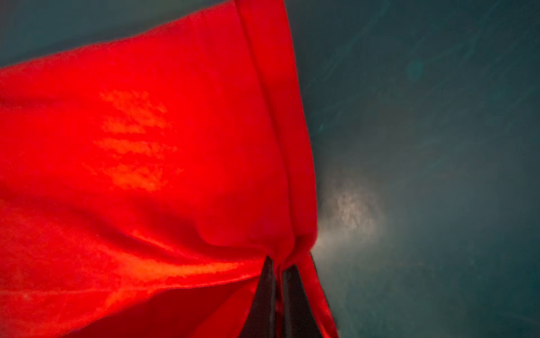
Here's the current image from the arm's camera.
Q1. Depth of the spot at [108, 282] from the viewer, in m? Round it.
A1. 0.10 meters

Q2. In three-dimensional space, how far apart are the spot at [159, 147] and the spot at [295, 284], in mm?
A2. 80 millimeters

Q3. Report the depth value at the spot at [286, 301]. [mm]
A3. 67 millimeters

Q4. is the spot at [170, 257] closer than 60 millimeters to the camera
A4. No

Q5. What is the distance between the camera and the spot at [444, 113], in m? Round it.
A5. 0.09 meters

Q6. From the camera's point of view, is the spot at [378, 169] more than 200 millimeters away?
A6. No

